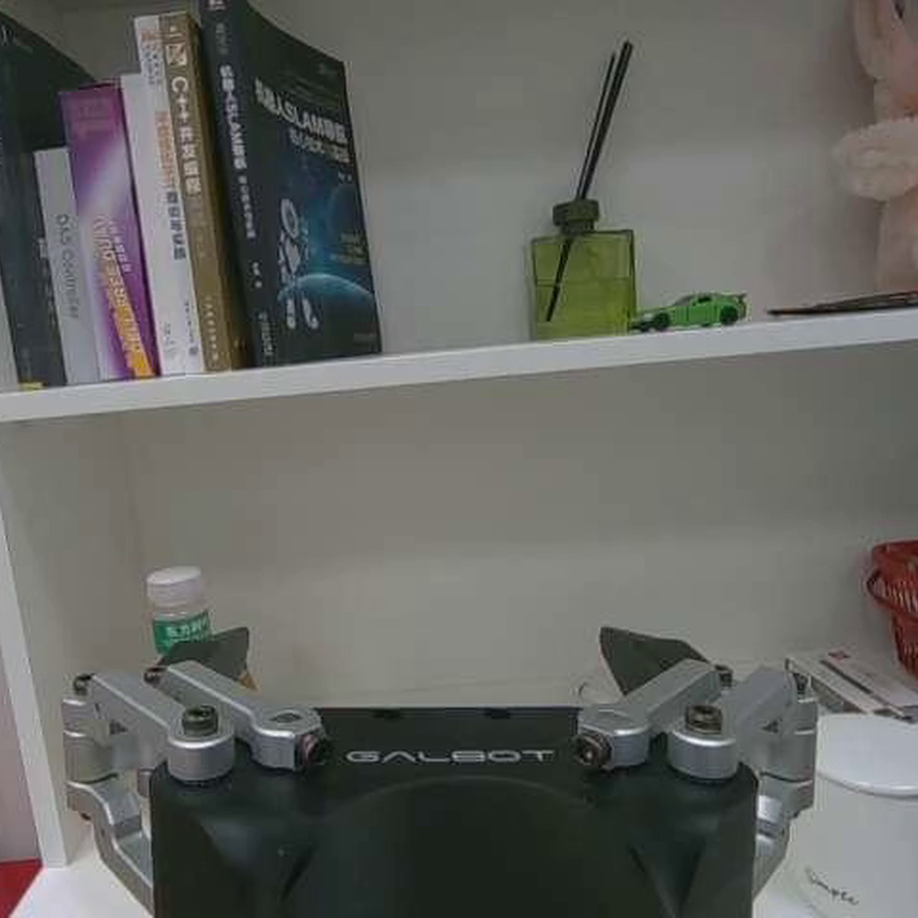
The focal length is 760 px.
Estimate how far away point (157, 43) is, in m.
0.491
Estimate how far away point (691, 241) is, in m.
0.693
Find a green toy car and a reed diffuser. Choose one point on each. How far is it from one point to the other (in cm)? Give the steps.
Green toy car: pixel (691, 308), depth ~ 49.5 cm
Reed diffuser: pixel (580, 278), depth ~ 66.3 cm
Difference across the image ~ 7.0 cm
Depth difference = 66.3 - 49.5 = 16.8 cm
Distance = sqrt(difference across the image**2 + depth difference**2) = sqrt(7.0**2 + 16.8**2) = 18.2 cm
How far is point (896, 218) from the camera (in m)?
0.617
